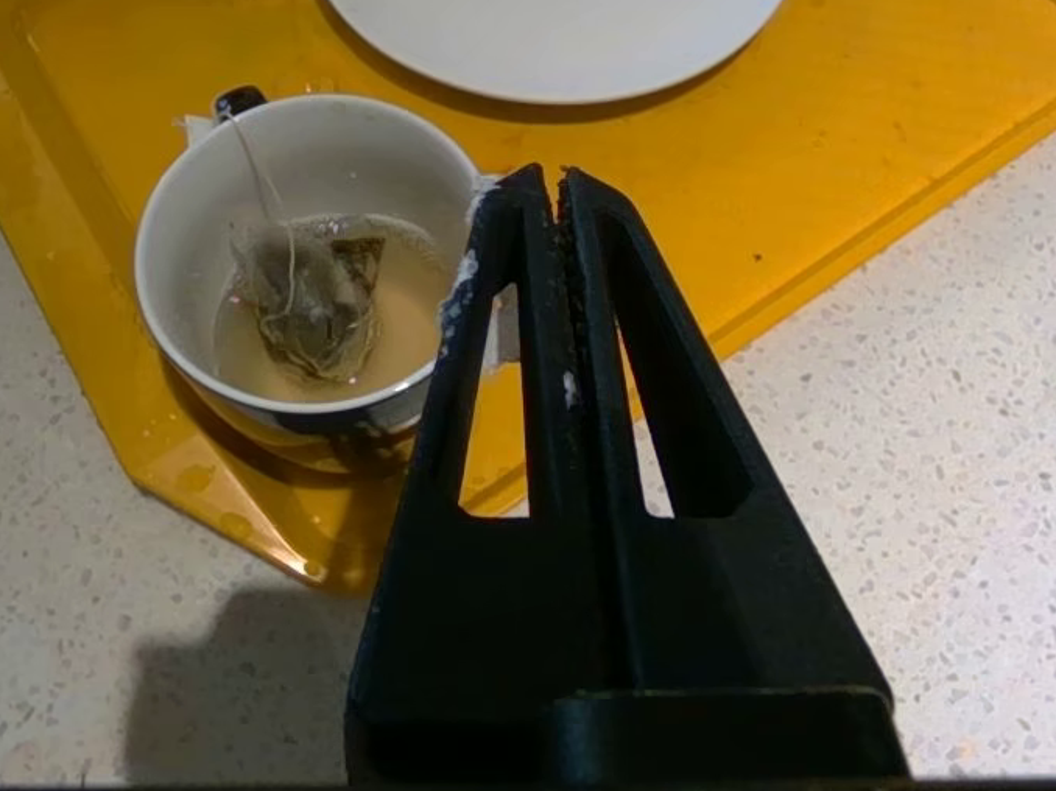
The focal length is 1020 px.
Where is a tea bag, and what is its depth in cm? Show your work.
Location: (309, 263)
Endpoints: (295, 368), (310, 220)
Span in pixels = √((310 - 295)² + (368 - 220)²) = 149 px
True span ≈ 4.5 cm
Distance from the camera = focal length × true span / span in pixels = 1020 × 4.5 / 149 = 30.8 cm
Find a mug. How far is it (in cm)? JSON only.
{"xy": [357, 158], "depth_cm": 28.7}
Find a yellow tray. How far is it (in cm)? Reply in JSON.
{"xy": [960, 30], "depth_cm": 41.0}
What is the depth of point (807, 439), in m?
0.332
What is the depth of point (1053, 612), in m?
0.305
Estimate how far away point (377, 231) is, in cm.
31.5
